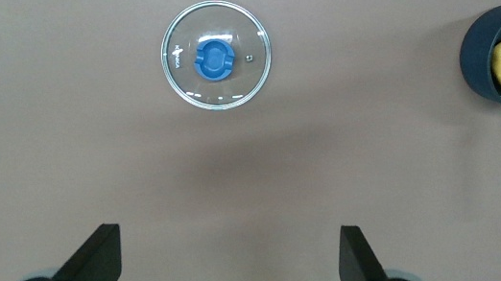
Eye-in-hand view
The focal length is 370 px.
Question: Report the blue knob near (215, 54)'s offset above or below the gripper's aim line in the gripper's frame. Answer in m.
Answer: The up/down move of the end effector in its own frame that lines it up with the blue knob near (215, 54) is 0.084 m up.

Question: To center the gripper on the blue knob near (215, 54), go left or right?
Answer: In this image, the blue knob near (215, 54) sits on the gripper's left.

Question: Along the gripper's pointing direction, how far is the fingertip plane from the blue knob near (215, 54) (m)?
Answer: The approach-axis offset between the TCP and the blue knob near (215, 54) is 0.375 m.

